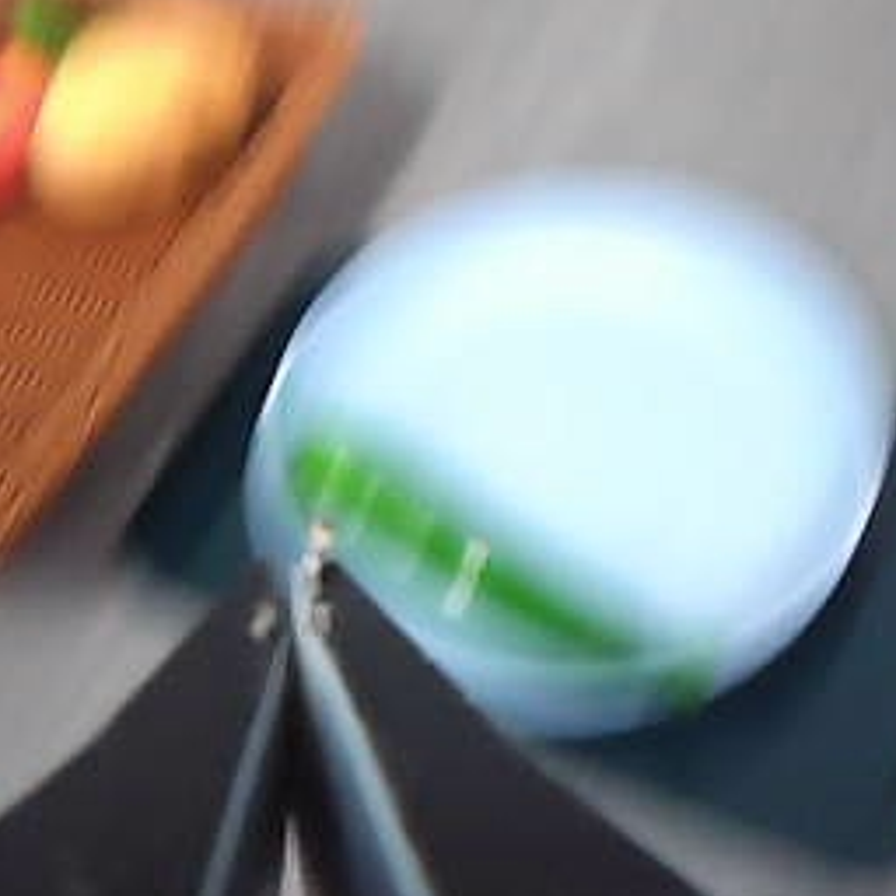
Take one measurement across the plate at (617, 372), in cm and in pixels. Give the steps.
Real size ~ 19.8 cm
Opposite edges: (339, 270), (825, 601)
Apparent size = sqrt((825 - 339)**2 + (601 - 270)**2) = 588 px
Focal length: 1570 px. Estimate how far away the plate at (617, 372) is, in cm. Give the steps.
Distance = focal length * real size / apparent size = 1570 * 19.8 / 588 = 52.9 cm
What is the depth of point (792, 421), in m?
0.510
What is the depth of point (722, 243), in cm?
54.7
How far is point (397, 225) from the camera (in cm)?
61.9
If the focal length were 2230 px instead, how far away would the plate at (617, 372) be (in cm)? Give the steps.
Distance = focal length * real size / apparent size = 2230 * 19.8 / 588 = 75.1 cm
